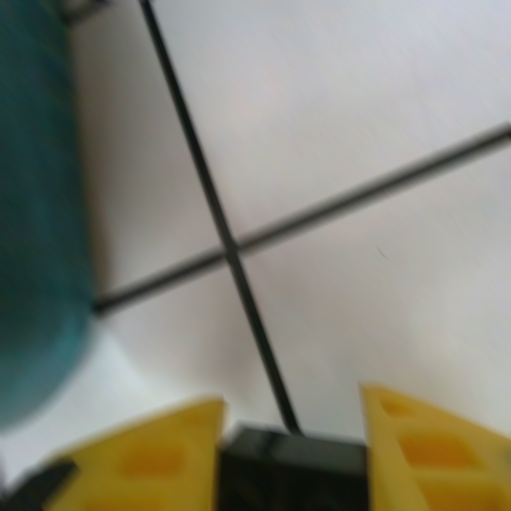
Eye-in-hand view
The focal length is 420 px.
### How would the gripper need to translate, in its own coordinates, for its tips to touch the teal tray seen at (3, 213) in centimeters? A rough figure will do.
6 cm to the left, 4 cm up, 2 cm forward.

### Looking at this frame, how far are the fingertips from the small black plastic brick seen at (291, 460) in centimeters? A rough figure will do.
2 cm.

